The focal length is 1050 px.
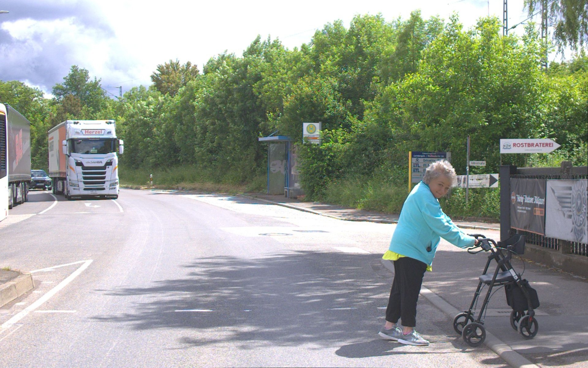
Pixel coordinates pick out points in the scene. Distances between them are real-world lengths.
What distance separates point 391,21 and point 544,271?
3707 centimetres

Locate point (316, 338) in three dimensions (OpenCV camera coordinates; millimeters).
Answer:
(213, 1376, 9211)

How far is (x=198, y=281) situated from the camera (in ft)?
45.4

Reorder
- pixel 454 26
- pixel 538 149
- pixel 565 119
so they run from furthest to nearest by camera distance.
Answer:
pixel 454 26 → pixel 565 119 → pixel 538 149

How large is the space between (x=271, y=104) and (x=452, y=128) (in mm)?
22515

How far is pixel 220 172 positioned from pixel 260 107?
23.4ft

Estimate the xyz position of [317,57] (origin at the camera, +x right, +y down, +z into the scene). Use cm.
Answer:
(121, -577, 4977)

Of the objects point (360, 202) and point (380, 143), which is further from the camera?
point (380, 143)

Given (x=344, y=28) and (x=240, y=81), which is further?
(x=240, y=81)

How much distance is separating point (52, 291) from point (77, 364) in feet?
15.6

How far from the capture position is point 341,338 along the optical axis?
9.24 m

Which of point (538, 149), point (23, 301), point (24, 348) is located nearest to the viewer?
point (24, 348)

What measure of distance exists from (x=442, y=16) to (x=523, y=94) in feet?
19.9

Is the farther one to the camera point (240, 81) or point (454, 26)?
point (240, 81)

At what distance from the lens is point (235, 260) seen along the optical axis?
16.9 m

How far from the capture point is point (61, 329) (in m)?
9.60

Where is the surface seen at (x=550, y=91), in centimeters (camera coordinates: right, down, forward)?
(867, -297, 3523)

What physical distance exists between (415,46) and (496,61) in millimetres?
5208

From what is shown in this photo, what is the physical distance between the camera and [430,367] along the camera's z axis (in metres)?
7.85

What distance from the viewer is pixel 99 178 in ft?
171

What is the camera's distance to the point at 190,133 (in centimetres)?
7776

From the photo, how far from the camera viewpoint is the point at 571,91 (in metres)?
39.9

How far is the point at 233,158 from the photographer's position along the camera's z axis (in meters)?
67.7
